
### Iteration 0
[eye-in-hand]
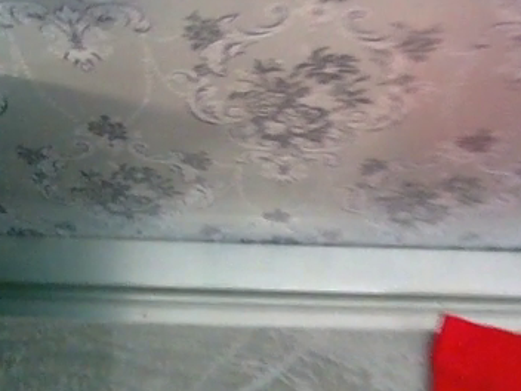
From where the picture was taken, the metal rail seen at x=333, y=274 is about 250 mm away.
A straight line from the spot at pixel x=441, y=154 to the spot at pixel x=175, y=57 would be 94 mm long.

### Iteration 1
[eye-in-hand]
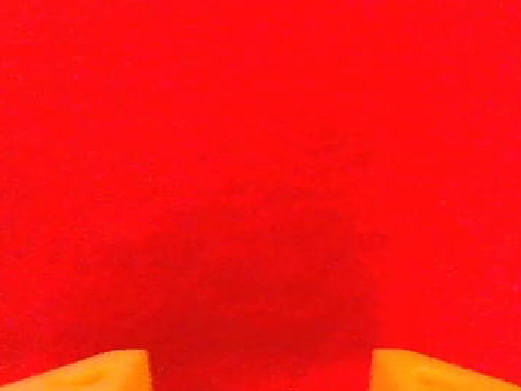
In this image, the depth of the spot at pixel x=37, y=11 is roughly 99 mm.
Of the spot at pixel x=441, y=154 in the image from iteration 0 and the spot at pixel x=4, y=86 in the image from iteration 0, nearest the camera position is the spot at pixel x=4, y=86 in the image from iteration 0.
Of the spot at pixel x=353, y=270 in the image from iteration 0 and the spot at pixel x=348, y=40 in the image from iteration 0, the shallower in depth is the spot at pixel x=348, y=40 in the image from iteration 0.
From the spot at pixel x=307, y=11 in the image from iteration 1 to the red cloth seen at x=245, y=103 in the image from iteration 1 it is 19 mm.
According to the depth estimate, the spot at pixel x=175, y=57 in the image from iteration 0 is 144 mm from the camera.
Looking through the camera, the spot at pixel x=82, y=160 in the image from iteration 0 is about 194 mm away.
